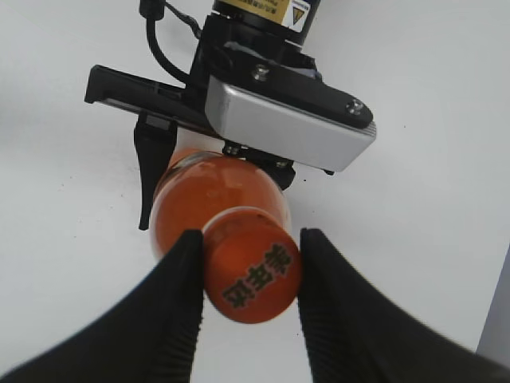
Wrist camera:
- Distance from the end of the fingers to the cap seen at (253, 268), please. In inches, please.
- 0.5 inches.
